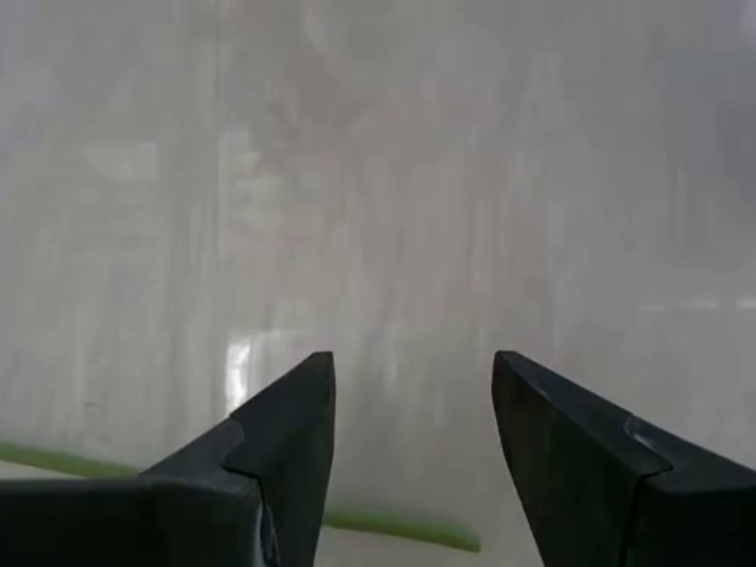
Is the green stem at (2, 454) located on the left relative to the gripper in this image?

Yep.

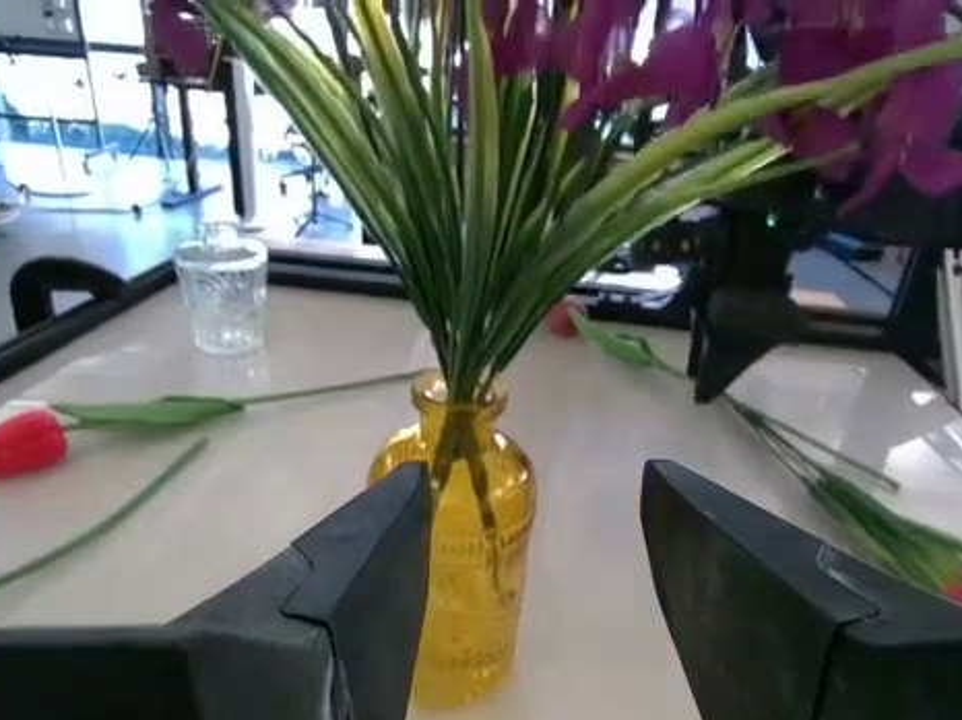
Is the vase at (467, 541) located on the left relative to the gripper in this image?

Yep.

